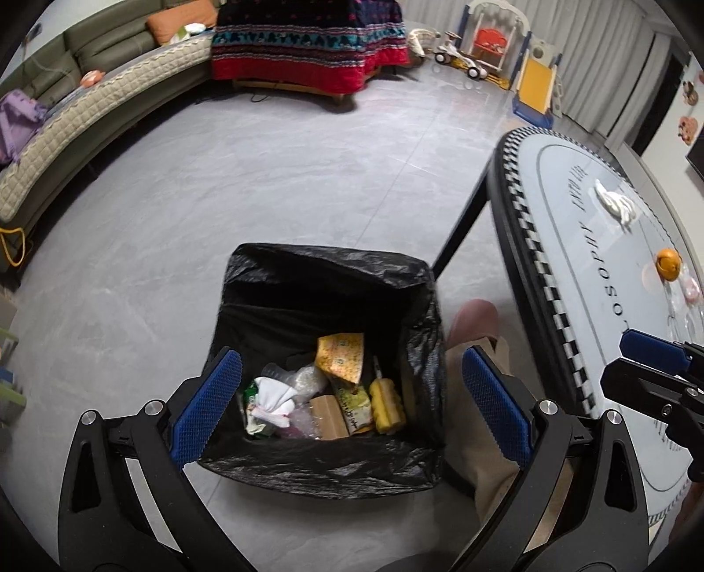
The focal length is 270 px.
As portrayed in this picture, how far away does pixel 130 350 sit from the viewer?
489 millimetres

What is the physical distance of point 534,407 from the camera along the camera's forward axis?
64 mm

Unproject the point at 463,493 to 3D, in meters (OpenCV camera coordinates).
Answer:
(0.240, 0.466, 0.422)

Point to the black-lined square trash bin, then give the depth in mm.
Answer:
(325, 466), 295 mm

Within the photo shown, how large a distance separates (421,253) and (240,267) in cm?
48.8

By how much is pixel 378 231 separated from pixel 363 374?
40.0 cm

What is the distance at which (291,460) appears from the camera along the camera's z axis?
0.30m

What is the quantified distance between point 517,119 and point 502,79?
3.850 ft

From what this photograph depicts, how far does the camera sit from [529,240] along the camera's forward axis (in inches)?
8.10

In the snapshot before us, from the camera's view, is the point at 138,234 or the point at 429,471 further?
the point at 138,234

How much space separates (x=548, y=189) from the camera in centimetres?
26.1

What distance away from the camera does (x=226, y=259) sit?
0.65 m

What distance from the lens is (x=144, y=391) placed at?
17.60 inches

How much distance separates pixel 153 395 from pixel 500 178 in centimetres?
74.0

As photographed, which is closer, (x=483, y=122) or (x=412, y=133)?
(x=412, y=133)

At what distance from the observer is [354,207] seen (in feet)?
2.57

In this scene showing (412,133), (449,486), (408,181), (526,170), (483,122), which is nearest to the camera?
(526,170)

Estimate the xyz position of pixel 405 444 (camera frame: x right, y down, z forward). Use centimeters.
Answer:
(7.6, 23.8, 33.9)
